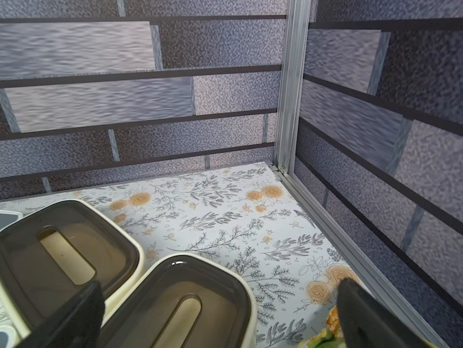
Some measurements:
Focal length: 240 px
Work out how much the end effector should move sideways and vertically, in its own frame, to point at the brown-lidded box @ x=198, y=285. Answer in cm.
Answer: 2 centimetres left / 12 centimetres down
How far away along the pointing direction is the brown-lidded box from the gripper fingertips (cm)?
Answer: roughly 9 centimetres
